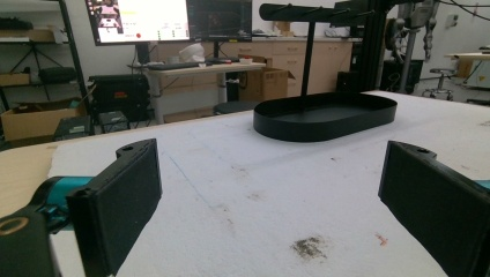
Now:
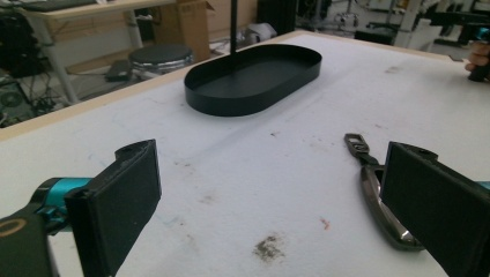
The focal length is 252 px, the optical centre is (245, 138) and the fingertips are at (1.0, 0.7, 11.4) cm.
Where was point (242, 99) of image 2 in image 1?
[305, 125]
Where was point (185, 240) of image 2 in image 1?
[225, 223]
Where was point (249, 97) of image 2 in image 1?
[312, 124]
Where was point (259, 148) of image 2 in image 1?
[316, 167]
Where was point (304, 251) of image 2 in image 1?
[351, 258]
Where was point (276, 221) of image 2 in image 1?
[323, 226]
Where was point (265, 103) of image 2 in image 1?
[329, 134]
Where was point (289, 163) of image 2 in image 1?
[347, 182]
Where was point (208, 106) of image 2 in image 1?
[272, 130]
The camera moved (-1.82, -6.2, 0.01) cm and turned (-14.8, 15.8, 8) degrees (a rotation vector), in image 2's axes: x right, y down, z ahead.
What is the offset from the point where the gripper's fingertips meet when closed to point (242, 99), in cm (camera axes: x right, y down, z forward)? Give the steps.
In image 1: (305, 125)
Lens distortion: small
With the camera's turn undone = (305, 125) rotated by (14.8, -15.8, -8) degrees = (228, 55)
Disparity in y = 55 − 99 = -44 px
Pixels from centre = 55 − 138 = -83 px
Depth = (focal length × move down − pixels from centre × move ahead) ÷ disparity = (252 × (-6.2) − (-83) × 0.01) ÷ (-44) = (-1562.4 − (-0.83)) ÷ (-44) = -1561.57 ÷ (-44) = 35.5 cm
Right of the camera = (x − centre x) × depth ÷ focal length = (242 − 245) × 35.5 ÷ 252 = -0.4 cm
Down from the camera = (y − centre y) × depth ÷ focal length = (99 − 138) × 35.5 ÷ 252 = -5.5 cm
From the fingertips = (right, down, depth) − fingertips = (-0.4, -5.5, 35.5) − (1.0, 0.7, 11.4) = (-1.4, -6.2, 24.1) cm
Between the fingers? no
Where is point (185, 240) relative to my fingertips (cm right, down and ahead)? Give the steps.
In image 1: (225, 223)
Lens distortion: small
With the camera's turn undone = (225, 223) rotated by (14.8, -15.8, -8) degrees = (162, 164)
Disparity in y = 164 − 240 = -76 px
Pixels from centre = 164 − 138 = 26 px
Depth = (focal length × move down − pixels from centre × move ahead) ÷ disparity = (252 × (-6.2) − 26 × 0.01) ÷ (-76) = (-1562.4 − 0.26) ÷ (-76) = -1562.66 ÷ (-76) = 20.6 cm
Right of the camera = (x − centre x) × depth ÷ focal length = (185 − 245) × 20.6 ÷ 252 = -4.9 cm
Down from the camera = (y − centre y) × depth ÷ focal length = (240 − 138) × 20.6 ÷ 252 = 8.3 cm
From the fingertips = (right, down, depth) − fingertips = (-4.9, 8.3, 20.6) − (1.0, 0.7, 11.4) = (-5.9, 7.6, 9.2) cm
Between the fingers? no
